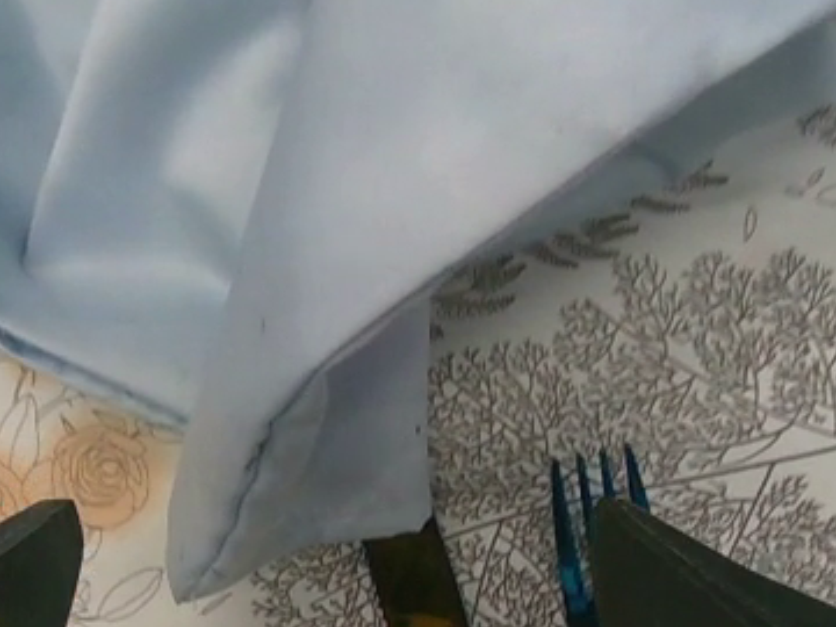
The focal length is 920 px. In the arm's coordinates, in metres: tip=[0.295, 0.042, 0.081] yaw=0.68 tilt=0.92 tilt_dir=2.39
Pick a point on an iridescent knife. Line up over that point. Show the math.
Iridescent knife: pixel (414, 579)
Where the gripper would land: (369, 503)
Error right in the image ≈ 0.007 m
Error up in the image ≈ -0.020 m
Image right, in the arm's axes = (cos(yaw), sin(yaw)) = (cos(0.68), sin(0.68)) = (0.778, 0.629)
Image up, in the arm's axes = (-sin(yaw), cos(yaw)) = (-0.629, 0.778)
Move = error right * image right + error up * image up = 0.007 * (0.778, 0.629) + (-0.020) * (-0.629, 0.778) = (0.018, -0.011) m
Goal = tip + move = (0.295, 0.042) + (0.018, -0.011) = (0.313, 0.031) m
Distance to move = sqrt(0.018^2 + (-0.011)^2) = 0.021 m
Already lined up (within 0.02 m)? 0.021 >= 0.02, so no
